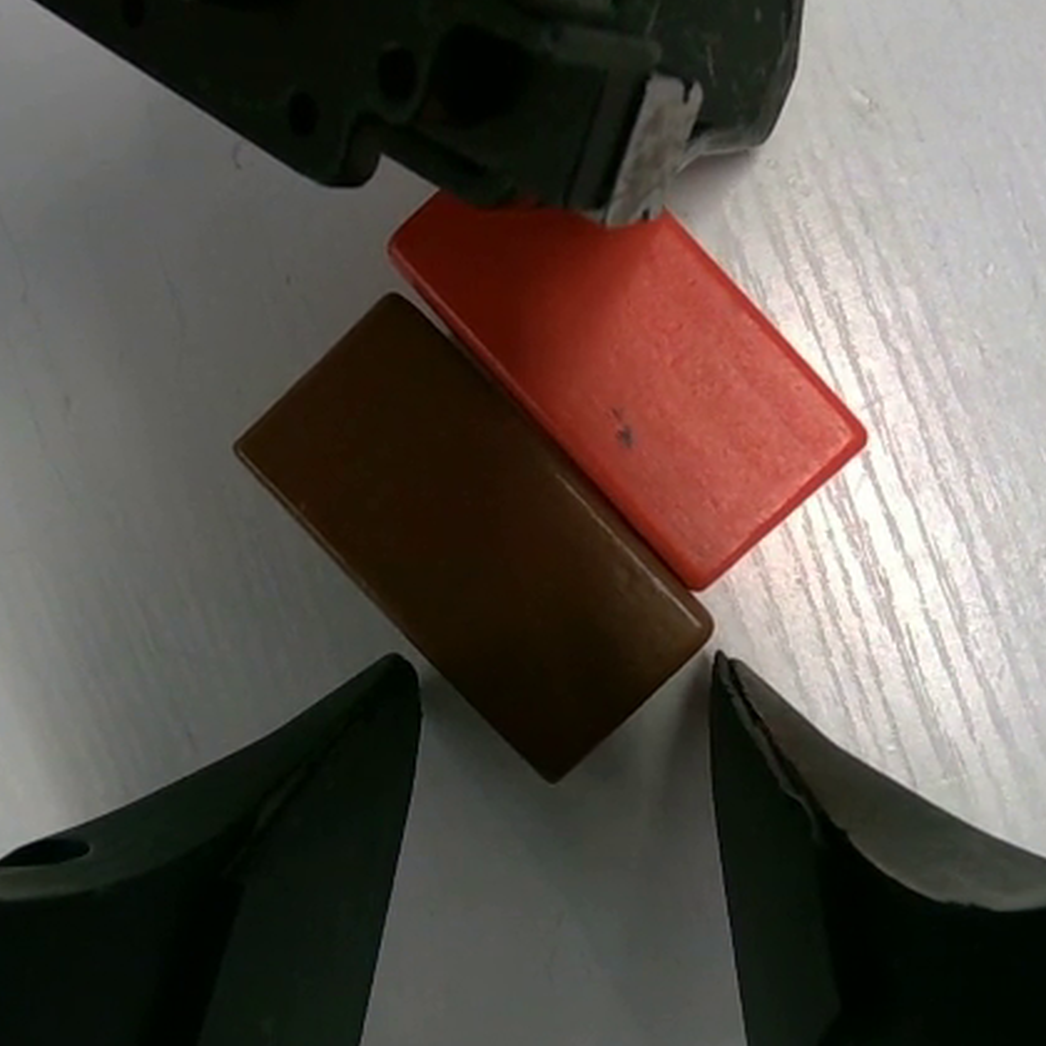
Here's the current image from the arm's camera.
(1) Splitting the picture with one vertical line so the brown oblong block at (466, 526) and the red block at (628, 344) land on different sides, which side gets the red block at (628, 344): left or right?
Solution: Right.
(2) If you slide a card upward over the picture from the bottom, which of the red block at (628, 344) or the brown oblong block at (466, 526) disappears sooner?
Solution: The brown oblong block.
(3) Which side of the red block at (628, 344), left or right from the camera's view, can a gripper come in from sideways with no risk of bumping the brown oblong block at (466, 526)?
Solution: Right.
